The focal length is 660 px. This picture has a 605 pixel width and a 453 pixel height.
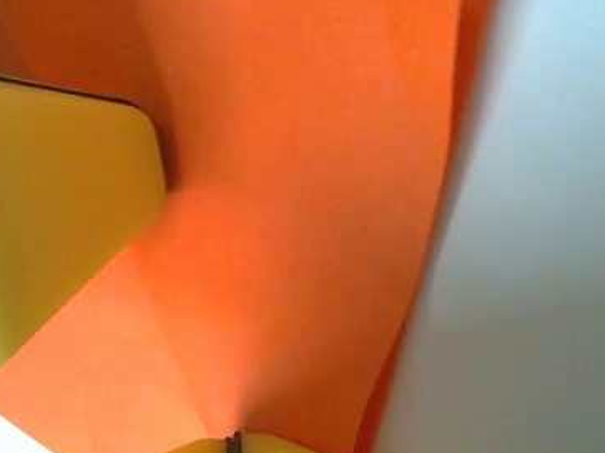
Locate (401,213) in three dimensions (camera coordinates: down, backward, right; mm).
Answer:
(-2, -82, 12)

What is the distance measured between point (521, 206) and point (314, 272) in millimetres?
27

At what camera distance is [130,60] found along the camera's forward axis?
97 millimetres

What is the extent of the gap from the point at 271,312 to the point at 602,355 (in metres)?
0.041

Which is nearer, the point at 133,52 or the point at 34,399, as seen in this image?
the point at 133,52

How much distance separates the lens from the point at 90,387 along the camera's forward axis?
116 millimetres

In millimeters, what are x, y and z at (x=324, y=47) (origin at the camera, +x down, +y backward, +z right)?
(-22, -82, 3)

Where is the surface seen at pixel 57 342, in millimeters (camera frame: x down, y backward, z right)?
(22, -119, -46)

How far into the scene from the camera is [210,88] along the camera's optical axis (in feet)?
0.300

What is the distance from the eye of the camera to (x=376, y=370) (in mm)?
87

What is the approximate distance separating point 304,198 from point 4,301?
0.040 metres

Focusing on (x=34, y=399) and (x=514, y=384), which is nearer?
(x=514, y=384)

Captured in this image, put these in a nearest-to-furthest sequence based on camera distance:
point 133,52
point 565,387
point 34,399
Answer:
point 565,387 < point 133,52 < point 34,399

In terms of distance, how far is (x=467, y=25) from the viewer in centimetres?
7.4

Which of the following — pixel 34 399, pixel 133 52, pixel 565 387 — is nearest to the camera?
pixel 565 387

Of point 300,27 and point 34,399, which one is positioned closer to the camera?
point 300,27

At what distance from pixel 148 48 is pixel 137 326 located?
4.5 cm

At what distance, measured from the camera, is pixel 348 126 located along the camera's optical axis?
0.083m

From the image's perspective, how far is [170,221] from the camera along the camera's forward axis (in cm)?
10.0

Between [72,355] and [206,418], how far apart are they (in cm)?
3.2

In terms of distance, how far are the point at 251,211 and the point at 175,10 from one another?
0.030 metres

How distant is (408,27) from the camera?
0.252 ft

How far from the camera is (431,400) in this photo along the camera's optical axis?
84mm
